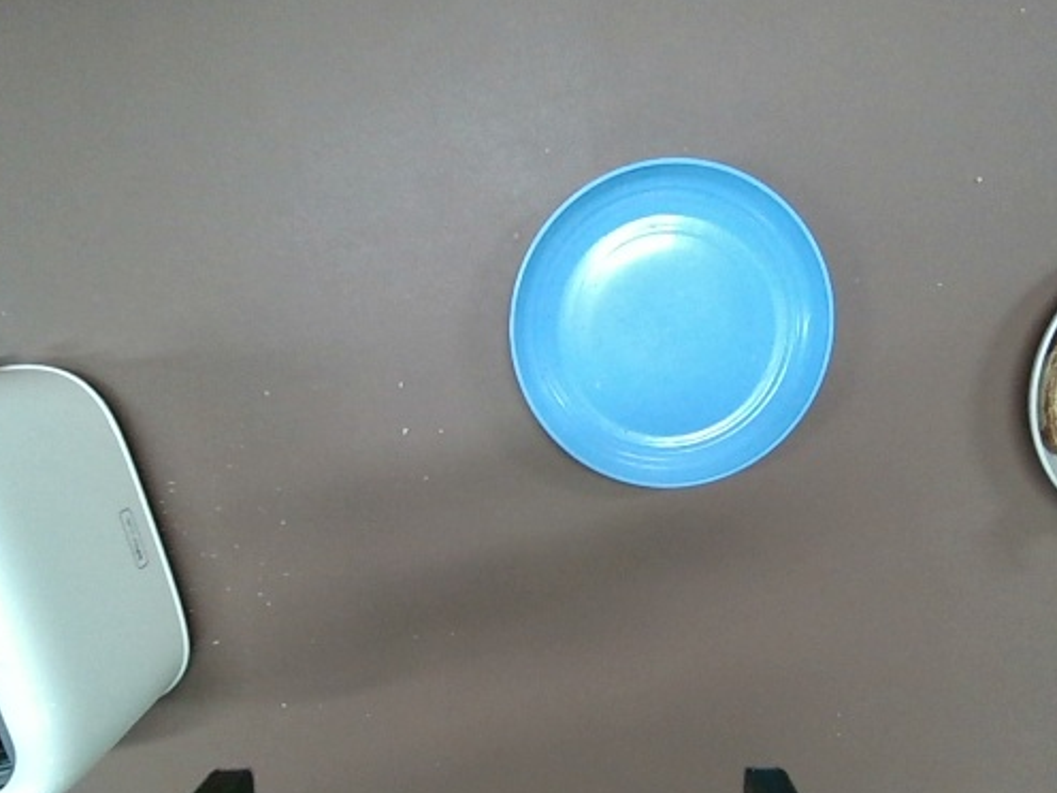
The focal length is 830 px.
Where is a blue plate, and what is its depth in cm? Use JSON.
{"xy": [672, 293], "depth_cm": 51.2}
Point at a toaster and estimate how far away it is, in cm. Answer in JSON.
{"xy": [24, 612], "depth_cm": 39.7}
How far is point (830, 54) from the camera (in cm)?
49.1
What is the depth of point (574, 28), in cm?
48.5
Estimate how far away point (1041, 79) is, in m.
0.50
